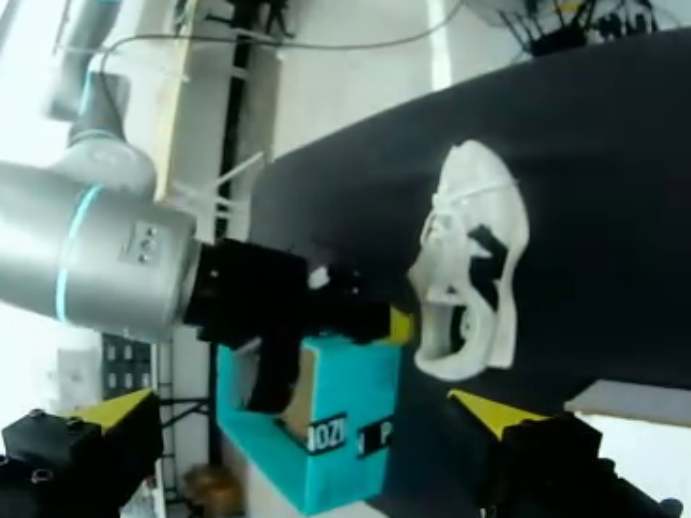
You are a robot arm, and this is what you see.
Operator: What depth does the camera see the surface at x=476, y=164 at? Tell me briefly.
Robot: I'd estimate 0.453 m.
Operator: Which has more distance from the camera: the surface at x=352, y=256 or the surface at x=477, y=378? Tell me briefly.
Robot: The surface at x=352, y=256, I'd say.
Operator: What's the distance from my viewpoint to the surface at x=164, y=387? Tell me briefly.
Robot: It's about 3.049 m away.
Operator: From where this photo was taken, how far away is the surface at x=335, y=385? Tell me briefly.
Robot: Roughly 0.528 m from the viewpoint.
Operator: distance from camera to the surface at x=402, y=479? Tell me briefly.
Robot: Its depth is about 0.575 m.
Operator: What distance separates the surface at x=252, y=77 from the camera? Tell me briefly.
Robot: About 3.250 m from the camera.
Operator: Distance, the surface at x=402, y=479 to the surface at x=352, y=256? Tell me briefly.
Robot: My estimate is 0.405 m.
